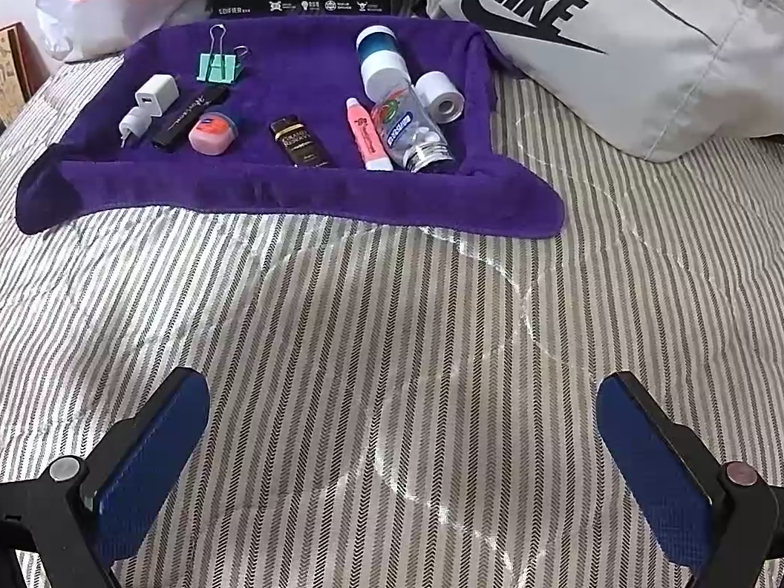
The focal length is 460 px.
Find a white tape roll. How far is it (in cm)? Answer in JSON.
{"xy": [437, 93], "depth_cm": 31.6}
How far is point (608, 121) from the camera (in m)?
0.320
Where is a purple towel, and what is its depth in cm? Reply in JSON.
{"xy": [301, 63], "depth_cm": 38.8}
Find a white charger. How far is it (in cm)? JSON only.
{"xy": [161, 90], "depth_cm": 33.7}
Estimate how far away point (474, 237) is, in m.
0.276
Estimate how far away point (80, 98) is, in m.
0.387
